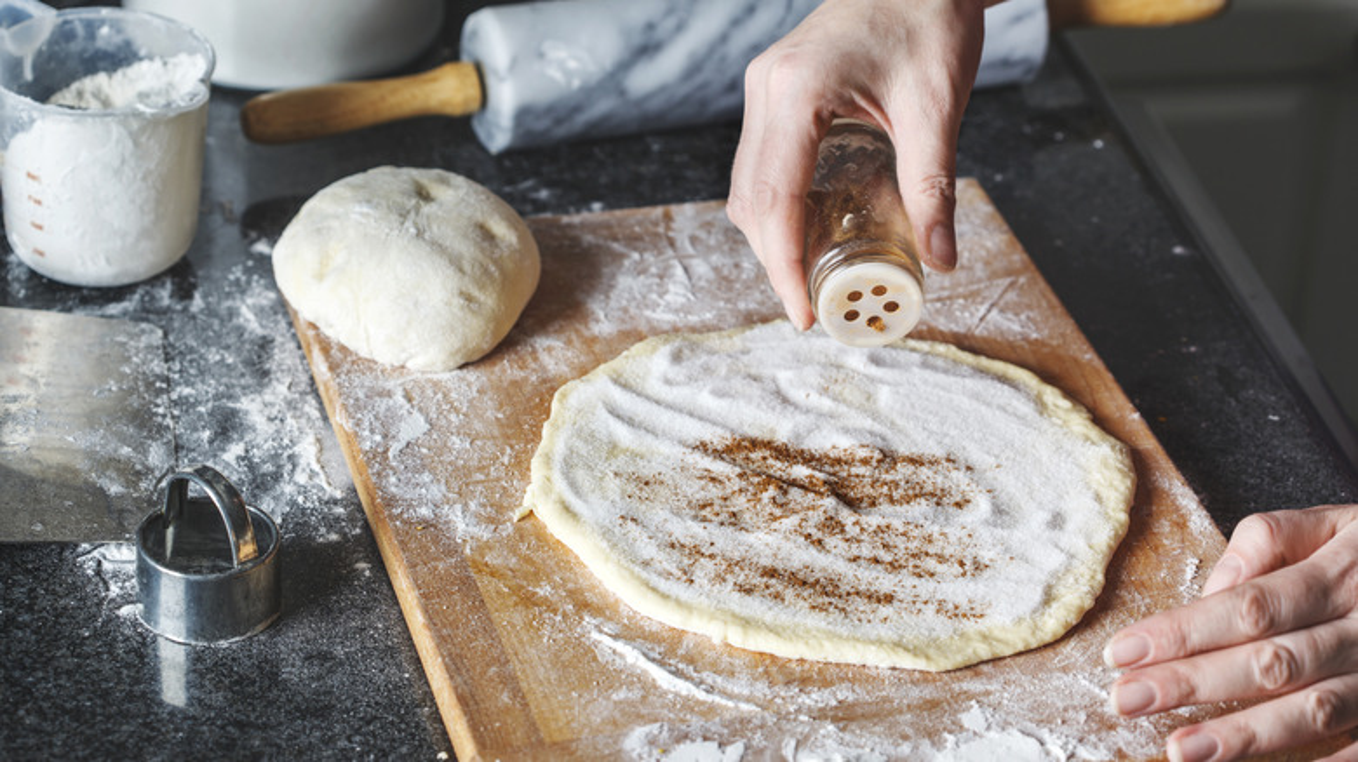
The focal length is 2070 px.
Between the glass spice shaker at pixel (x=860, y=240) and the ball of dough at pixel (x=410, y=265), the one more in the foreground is the glass spice shaker.
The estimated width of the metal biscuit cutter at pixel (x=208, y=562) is 5 centimeters.
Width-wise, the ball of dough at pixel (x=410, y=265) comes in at 12 centimeters.
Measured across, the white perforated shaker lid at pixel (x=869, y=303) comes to 4 centimeters.
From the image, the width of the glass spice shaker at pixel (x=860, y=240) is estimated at 4 centimeters.
